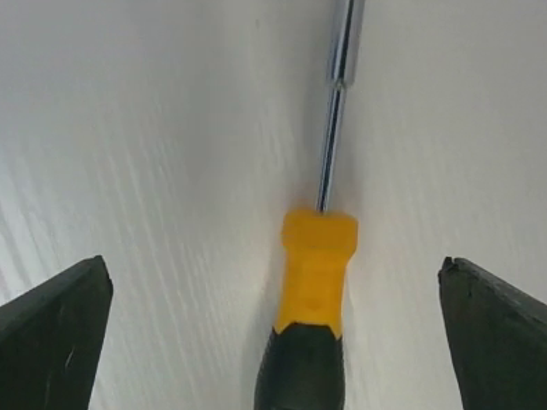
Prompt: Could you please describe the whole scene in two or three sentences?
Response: A hand tool that looks like a screwdriver, with a yellow and black handle and a shiny metal shaft, lies on a pale surface. The shaft points towards the top of the photo and gets thicker near its far end. Dark gripper fingers appear at the lower left and lower right.

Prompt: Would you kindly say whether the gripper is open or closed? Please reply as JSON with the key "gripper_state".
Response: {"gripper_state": "open"}

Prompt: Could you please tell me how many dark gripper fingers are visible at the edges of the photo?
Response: There are two dark gripper fingers visible.

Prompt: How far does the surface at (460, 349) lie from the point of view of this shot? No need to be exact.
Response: 131 mm.

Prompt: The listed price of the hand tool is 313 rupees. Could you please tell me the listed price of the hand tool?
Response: 313 rupees

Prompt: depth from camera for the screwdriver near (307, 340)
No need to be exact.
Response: 204 mm.

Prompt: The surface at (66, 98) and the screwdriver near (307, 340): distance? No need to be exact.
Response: 116 mm.

